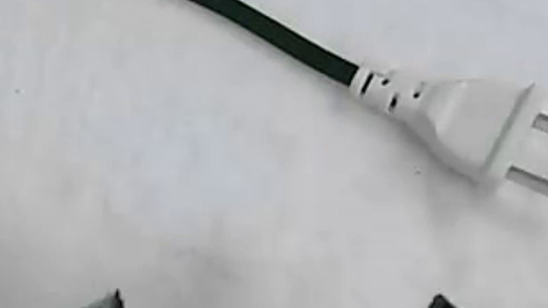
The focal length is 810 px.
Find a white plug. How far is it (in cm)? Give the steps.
Location: (475, 120)
Edges: (467, 177), (490, 81)
Apparent span = √((490 − 467)² + (177 − 81)²) = 99 px
Physical span ≈ 2.1 cm
Distance = focal length × physical span ÷ apparent span = 810 × 2.1 ÷ 99 = 17.2 cm
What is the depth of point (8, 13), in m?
0.213
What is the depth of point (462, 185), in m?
0.178
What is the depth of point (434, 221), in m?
0.176
